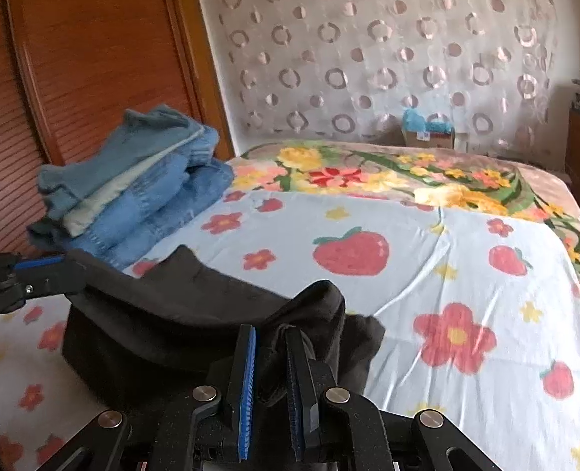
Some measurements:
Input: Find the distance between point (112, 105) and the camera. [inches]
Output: Depth: 33.7in.
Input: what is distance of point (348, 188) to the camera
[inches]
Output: Approximately 40.9in.
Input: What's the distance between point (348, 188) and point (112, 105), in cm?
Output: About 86.9cm.
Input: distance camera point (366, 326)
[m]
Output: Around 0.204m.
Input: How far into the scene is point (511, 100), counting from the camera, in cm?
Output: Depth: 135.8cm.
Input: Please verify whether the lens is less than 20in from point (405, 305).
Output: Yes.
